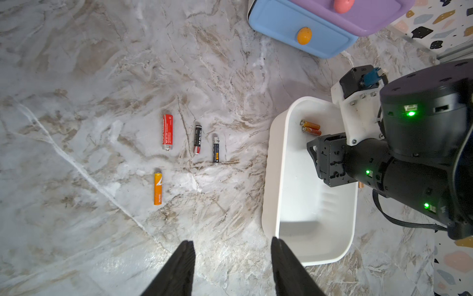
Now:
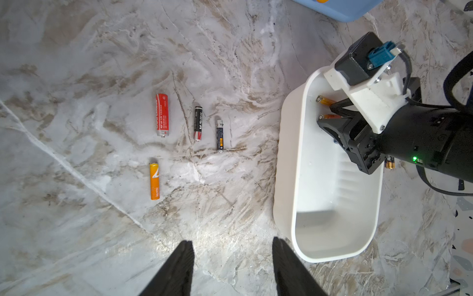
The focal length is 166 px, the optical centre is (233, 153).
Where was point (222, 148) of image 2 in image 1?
[217, 161]
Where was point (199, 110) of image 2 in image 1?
[199, 128]
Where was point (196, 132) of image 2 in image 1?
[196, 147]
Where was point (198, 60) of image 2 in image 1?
[200, 87]
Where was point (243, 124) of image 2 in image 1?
[236, 141]
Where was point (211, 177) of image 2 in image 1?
[207, 187]
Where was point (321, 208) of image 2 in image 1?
[307, 218]
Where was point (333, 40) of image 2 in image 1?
[315, 72]
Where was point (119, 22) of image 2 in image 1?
[137, 57]
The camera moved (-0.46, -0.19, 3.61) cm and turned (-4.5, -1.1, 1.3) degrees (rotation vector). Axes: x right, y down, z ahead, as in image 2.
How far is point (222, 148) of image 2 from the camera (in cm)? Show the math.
Match in image 1: (217, 161)
Lens distortion: small
Without the rotation = (217, 161) rotated by (4.5, 1.1, -1.3) degrees = (220, 148)
Parallax in x = 220 − 222 = -2 px, too small to triangulate
Depth by eye ≈ 23.4 cm
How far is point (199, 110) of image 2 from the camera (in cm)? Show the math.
Match in image 1: (199, 128)
Lens distortion: small
Without the rotation = (199, 128) rotated by (4.5, 1.1, -1.3) degrees = (201, 115)
Parallax in y = 115 − 110 = 5 px, too small to triangulate
Depth by eye ≈ 22.1 cm
